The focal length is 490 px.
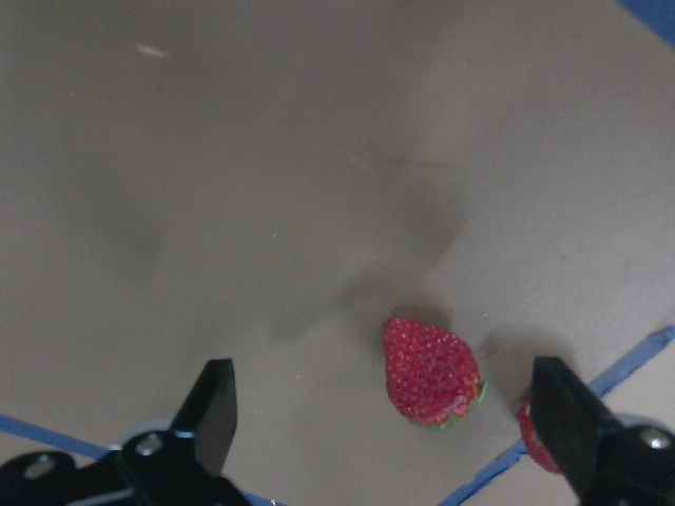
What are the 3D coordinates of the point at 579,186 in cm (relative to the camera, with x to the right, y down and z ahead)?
(6.8, -1.9, 14.4)

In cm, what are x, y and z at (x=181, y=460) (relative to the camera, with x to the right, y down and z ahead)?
(-3.2, 4.1, 9.6)

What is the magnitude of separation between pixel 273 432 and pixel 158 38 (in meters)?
0.150

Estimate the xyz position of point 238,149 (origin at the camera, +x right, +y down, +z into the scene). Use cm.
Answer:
(-3.0, -2.8, 13.7)

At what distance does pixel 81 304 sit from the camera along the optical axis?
16.4cm

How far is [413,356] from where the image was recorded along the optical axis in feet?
0.504

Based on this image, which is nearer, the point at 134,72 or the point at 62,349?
the point at 134,72

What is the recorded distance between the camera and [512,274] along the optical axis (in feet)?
0.525

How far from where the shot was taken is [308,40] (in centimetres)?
12.2

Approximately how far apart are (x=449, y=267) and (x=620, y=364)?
0.267 ft

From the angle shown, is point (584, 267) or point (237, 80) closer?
point (237, 80)

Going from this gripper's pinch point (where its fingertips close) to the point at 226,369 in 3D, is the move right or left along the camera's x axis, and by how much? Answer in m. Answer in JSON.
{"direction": "left", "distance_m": 0.045}

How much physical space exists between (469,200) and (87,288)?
12.5 cm

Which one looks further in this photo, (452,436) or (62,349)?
(452,436)

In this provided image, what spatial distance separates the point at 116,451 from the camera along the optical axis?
3.91 inches

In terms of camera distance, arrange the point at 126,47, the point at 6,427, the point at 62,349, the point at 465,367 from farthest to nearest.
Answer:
the point at 6,427 > the point at 62,349 > the point at 465,367 > the point at 126,47

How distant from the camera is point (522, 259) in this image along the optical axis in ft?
0.516

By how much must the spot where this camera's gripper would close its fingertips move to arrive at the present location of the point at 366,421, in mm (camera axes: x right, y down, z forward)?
(-3, 29, 38)

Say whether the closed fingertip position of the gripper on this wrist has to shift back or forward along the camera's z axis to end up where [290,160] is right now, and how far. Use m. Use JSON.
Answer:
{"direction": "back", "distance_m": 0.020}

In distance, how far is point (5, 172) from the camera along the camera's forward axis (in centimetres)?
13.9

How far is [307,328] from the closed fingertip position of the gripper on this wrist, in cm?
3.0

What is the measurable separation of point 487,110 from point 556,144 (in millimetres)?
23

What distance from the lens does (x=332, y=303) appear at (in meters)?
0.165

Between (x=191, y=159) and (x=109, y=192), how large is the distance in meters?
0.027

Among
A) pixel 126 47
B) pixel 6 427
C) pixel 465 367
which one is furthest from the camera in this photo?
pixel 6 427

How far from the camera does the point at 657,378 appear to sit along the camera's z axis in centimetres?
18.7

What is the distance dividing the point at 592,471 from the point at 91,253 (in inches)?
5.84
